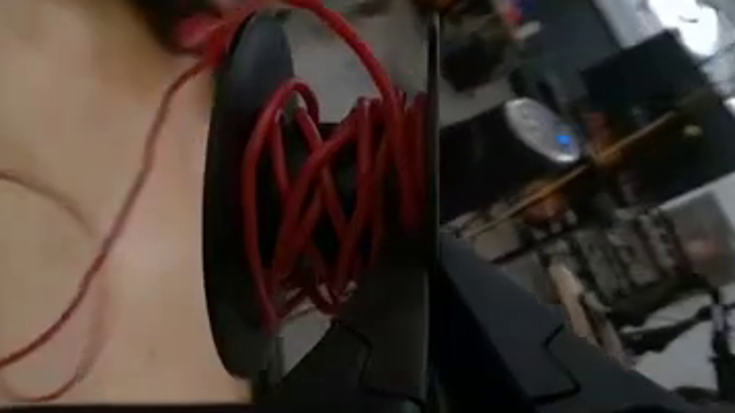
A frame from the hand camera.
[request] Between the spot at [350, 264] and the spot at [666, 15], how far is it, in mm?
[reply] 4800 mm
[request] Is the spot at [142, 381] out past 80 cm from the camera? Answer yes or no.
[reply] no
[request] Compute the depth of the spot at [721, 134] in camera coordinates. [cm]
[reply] 231 cm
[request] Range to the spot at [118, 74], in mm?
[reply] 467 mm
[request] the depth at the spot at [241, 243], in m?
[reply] 0.12 m
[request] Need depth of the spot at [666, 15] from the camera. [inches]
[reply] 170 in
